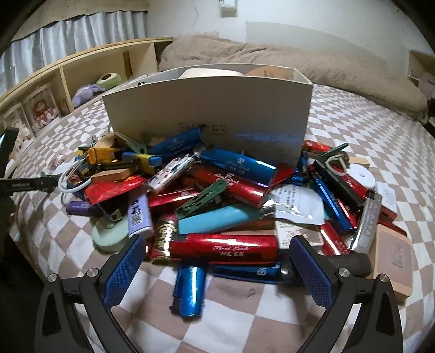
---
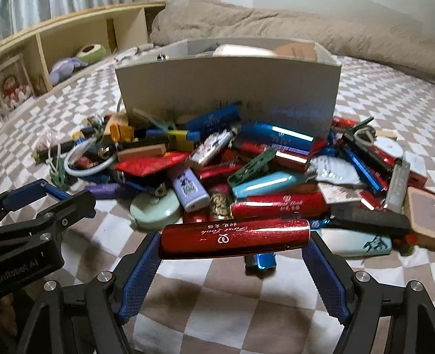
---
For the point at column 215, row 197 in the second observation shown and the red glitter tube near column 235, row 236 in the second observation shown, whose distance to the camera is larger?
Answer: The point at column 215, row 197 in the second observation shown.
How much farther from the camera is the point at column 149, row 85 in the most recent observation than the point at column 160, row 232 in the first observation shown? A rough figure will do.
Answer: 13 centimeters.
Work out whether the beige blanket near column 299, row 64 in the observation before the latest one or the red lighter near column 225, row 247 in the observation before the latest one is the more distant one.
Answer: The beige blanket.
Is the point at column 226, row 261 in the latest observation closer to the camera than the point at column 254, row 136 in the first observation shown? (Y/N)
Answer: Y.
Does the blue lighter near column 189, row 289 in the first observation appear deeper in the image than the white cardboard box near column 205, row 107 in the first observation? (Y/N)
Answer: N.
